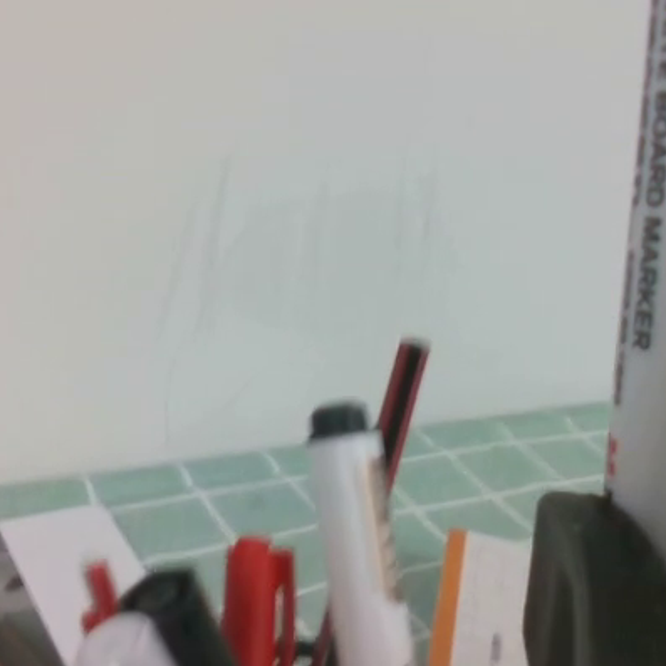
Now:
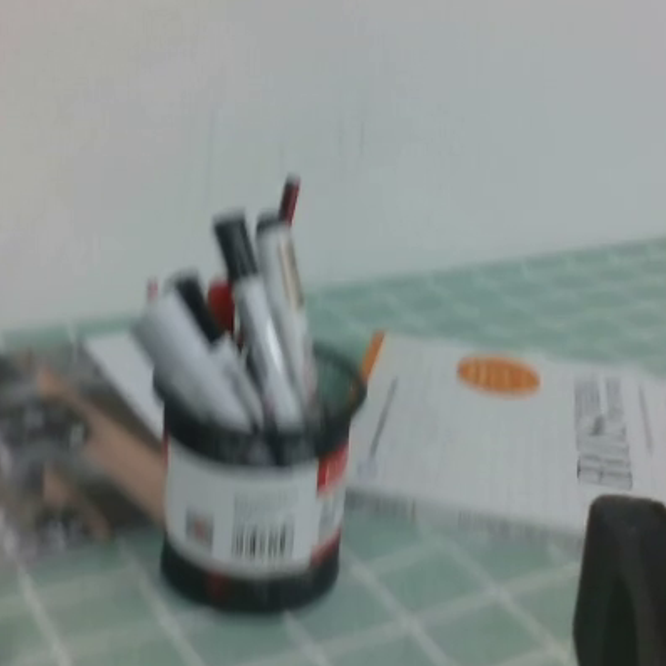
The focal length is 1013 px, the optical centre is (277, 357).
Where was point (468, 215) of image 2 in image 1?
[559, 342]
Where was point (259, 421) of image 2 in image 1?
out of view
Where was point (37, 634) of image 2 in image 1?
out of view
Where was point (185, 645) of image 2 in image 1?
out of view
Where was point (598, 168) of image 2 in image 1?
out of view
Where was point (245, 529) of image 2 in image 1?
out of view
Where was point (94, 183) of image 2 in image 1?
[35, 281]
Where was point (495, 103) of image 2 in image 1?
[610, 192]
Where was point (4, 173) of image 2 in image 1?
out of view
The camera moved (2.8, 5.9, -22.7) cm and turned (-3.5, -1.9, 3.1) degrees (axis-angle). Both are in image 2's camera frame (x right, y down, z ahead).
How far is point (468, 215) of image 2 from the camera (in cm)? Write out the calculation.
In image 1: (559, 342)
Lens distortion: small
Corrected for the turn = (559, 342) rotated by (3.5, 1.9, -3.1) degrees = (594, 263)
Disparity in x = 594 − 468 = 126 px
Pixels from centre = 594 − 277 = 317 px
Depth = (focal length × move right − pixels from centre × move ahead) / disparity = (1013 × 2.8 − 317 × (-22.7)) / 126 = (2836.4 − (-7195.9)) / 126 = 10032.3 / 126 = 79.6 cm
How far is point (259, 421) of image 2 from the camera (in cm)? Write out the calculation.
In image 1: out of view, so can't triangulate
Estimated depth ≈ 40.3 cm
